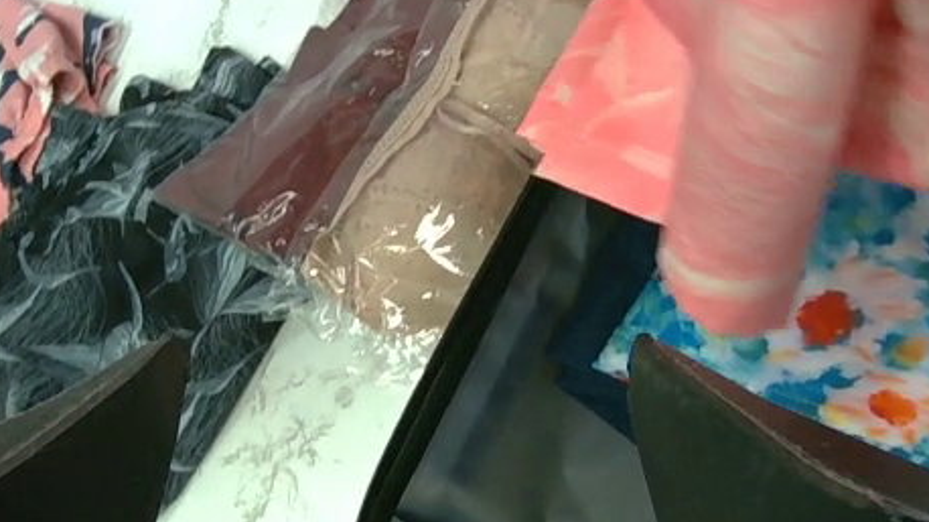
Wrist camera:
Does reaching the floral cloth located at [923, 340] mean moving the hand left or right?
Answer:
right
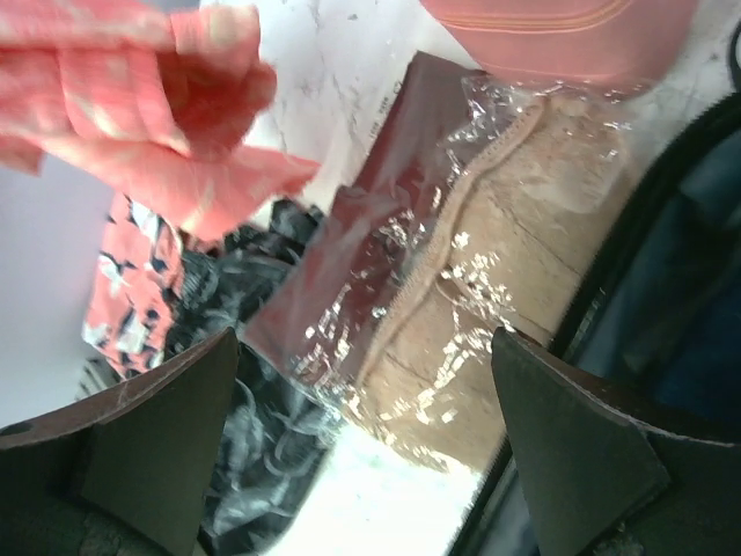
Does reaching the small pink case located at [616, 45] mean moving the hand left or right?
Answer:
right
